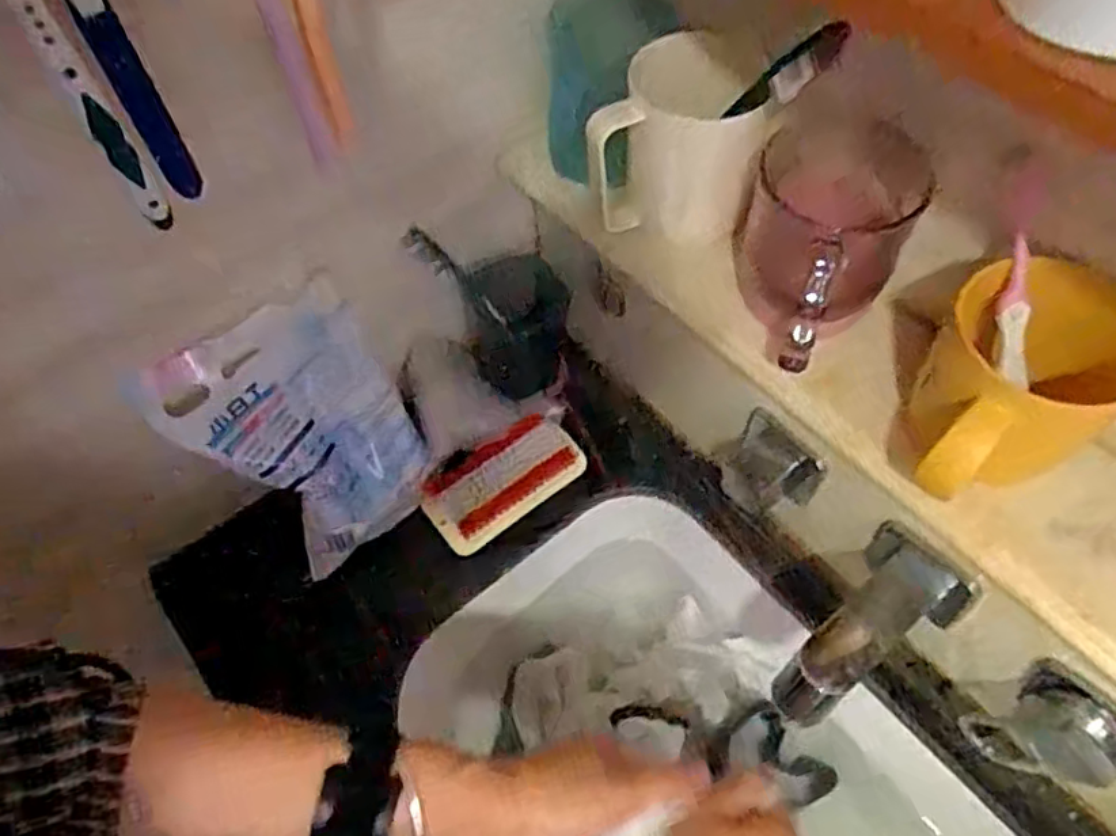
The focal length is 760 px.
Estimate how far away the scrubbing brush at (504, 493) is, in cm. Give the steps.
Opposite edges: (435, 527), (566, 431)
Real span parallel to the image plane ~ 13.3 cm
Span in the image = sqrt((566 - 435)**2 + (527 - 431)**2) = 162 px
Distance = focal length * real span / span in the image = 760 * 13.3 / 162 = 62.4 cm
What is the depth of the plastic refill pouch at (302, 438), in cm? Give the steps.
Opposite edges: (201, 339), (340, 567)
Real span parallel to the image plane ~ 19.4 cm
Span in the image = sqrt((340 - 201)**2 + (567 - 339)**2) = 267 px
Distance = focal length * real span / span in the image = 760 * 19.4 / 267 = 55.2 cm
